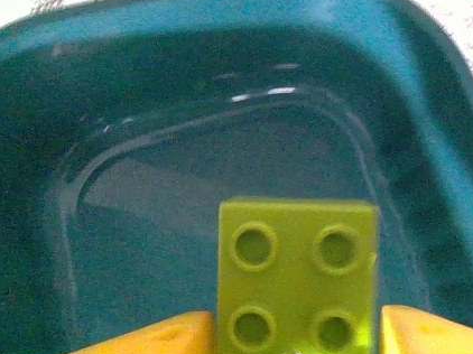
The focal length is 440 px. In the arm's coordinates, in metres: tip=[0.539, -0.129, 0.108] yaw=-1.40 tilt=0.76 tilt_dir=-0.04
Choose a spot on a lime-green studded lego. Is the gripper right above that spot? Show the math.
Lime-green studded lego: at (297, 259)
Going straight down, the gripper lands at: (298, 330)
Offset right in the picture ≈ -0.003 m
Offset up in the picture ≈ 0.015 m
Picture right, in the arm's axes = (cos(yaw), sin(yaw)) = (cos(-1.40), sin(-1.40)) = (0.170, -0.985)
Picture up, in the arm's axes = (-sin(yaw), cos(yaw)) = (0.985, 0.170)
Move = offset right × picture right + offset up × picture up = -0.003 × (0.170, -0.985) + 0.015 × (0.985, 0.170) = (0.014, 0.006) m
Target = tip + move = (0.539, -0.129) + (0.014, 0.006) = (0.553, -0.123) m
Length of the move = √(0.014² + 0.006²) = 0.015 m
Lined up (within 0.02 m)? 0.015 < 0.02, so yes
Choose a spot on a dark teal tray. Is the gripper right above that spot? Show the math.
Dark teal tray: at (92, 131)
Going straight down, the gripper lands at: (298, 330)
Offset right in the picture ≈ -0.066 m
Offset up in the picture ≈ 0.069 m
Picture right, in the arm's axes = (cos(yaw), sin(yaw)) = (cos(-1.40), sin(-1.40)) = (0.170, -0.985)
Picture up, in the arm's axes = (-sin(yaw), cos(yaw)) = (0.985, 0.170)
Move = offset right × picture right + offset up × picture up = -0.066 × (0.170, -0.985) + 0.069 × (0.985, 0.170) = (0.057, 0.077) m
Target = tip + move = (0.539, -0.129) + (0.057, 0.077) = (0.596, -0.052) m
Length of the move = √(0.057² + 0.077²) = 0.096 m
Lined up (within 0.02 m)? 0.096 ≥ 0.02, so no
